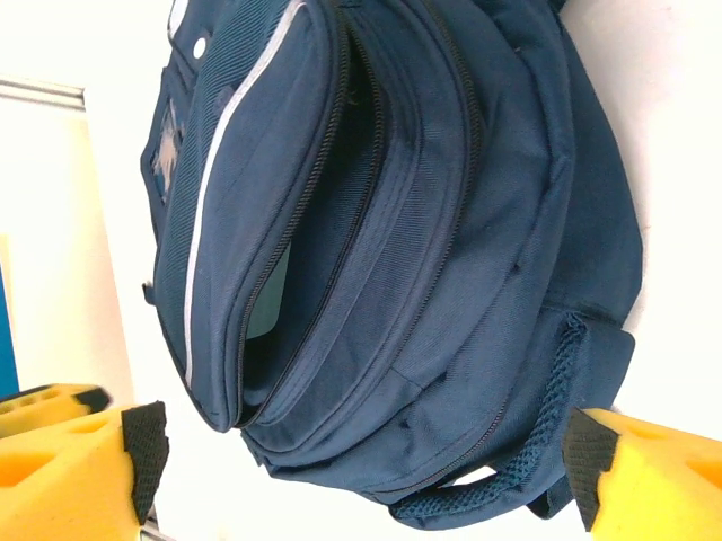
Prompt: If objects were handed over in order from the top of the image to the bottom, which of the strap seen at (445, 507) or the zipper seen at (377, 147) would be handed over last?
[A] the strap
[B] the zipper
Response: [A]

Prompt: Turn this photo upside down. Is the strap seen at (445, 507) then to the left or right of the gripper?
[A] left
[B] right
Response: [A]

